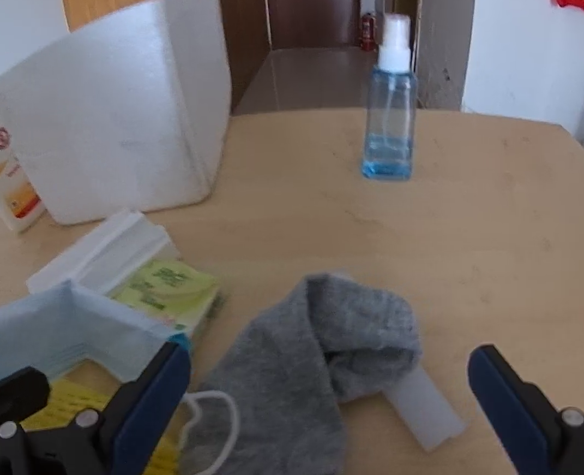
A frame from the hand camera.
Not the pixel distance, the real one: how far is the flat white plastic strip at (429, 408) from the point at (335, 272), in centimeters? 9.7
In this image, which is closer: the point at (501, 90) or the point at (196, 107)? point at (196, 107)
Tell me how far into the scene the point at (131, 412) sits, measured from the camera. [centimeters] 6.9
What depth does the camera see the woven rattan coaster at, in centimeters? No woven rattan coaster visible
